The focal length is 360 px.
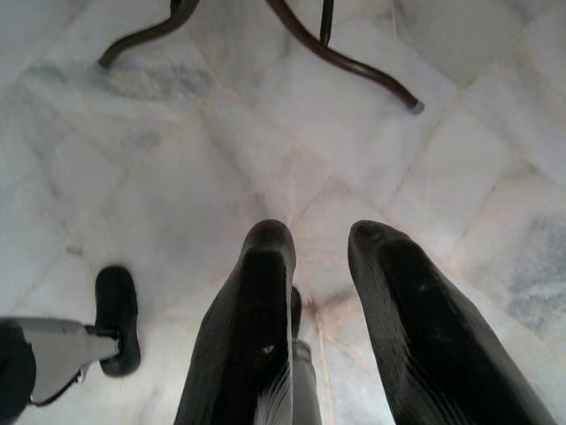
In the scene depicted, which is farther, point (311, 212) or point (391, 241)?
point (311, 212)

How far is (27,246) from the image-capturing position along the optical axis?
68.5 cm

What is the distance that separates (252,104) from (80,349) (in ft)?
1.648

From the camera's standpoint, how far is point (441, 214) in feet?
2.211

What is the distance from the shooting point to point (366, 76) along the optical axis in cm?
61.1

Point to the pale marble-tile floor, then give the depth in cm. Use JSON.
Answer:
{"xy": [265, 159], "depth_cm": 69.3}

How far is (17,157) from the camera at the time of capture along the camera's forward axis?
0.713m

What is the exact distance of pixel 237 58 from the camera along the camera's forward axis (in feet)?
2.372

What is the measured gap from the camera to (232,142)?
2.295 feet

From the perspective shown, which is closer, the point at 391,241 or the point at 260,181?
the point at 391,241

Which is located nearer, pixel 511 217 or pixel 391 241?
pixel 391 241

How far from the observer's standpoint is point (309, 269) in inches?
25.98

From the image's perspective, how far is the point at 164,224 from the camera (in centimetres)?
68.0

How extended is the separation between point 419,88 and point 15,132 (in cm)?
81.7

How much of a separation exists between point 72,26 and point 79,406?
75.5cm

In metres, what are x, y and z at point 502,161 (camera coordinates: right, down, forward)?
(0.424, -0.091, 0.686)

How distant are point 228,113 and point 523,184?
58.5 centimetres

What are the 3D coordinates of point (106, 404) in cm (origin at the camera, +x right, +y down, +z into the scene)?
(-31.7, 35.2, 64.2)
